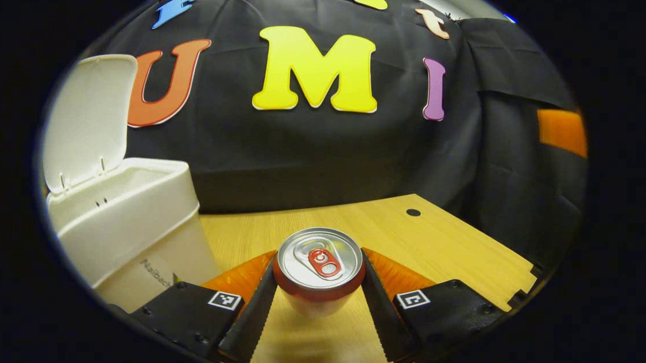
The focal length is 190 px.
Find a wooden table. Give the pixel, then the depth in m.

(444, 247), 0.369 m

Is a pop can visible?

Yes.

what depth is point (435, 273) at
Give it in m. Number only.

0.292

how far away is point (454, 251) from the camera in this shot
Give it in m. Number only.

0.347

